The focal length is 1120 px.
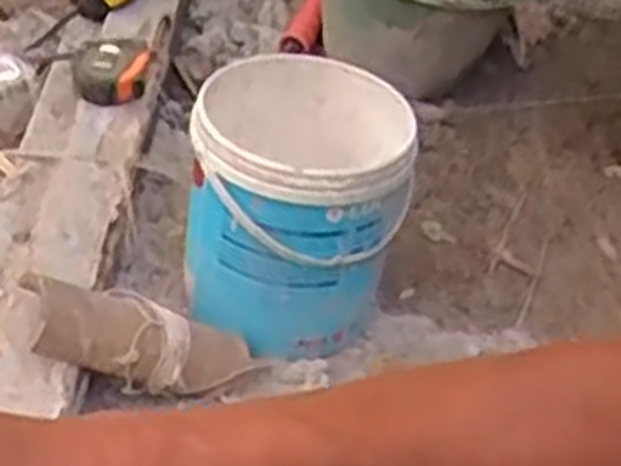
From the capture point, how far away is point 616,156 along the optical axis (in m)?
1.131

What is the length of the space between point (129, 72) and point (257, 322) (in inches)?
10.71

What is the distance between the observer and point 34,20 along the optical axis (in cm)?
116.6

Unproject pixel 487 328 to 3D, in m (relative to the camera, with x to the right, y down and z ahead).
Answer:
(0.148, 0.081, 0.953)

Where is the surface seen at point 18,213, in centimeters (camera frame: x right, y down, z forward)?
(-24.2, -1.6, 91.9)

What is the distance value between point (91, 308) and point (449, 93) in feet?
1.663

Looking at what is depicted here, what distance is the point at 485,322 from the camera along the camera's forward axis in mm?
958

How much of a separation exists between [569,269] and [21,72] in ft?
1.757

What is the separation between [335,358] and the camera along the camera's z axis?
3.016ft

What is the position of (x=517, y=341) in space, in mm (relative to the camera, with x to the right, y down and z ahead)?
(172, 91, 952)

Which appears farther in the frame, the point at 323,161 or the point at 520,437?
the point at 323,161

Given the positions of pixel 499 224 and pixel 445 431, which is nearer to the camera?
pixel 445 431

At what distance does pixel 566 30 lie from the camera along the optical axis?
1300mm

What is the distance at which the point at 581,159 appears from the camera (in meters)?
1.106

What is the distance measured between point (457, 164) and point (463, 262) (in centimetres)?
12.7

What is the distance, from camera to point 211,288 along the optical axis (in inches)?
35.74

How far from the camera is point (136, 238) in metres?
0.996

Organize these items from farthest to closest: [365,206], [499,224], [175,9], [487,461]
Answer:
[175,9], [499,224], [365,206], [487,461]

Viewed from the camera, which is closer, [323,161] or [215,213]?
[215,213]

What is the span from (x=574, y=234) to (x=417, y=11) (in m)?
0.247

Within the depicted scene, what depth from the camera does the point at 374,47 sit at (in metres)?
1.132

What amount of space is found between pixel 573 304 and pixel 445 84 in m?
0.292

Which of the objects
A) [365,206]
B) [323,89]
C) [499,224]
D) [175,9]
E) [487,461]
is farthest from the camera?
[175,9]
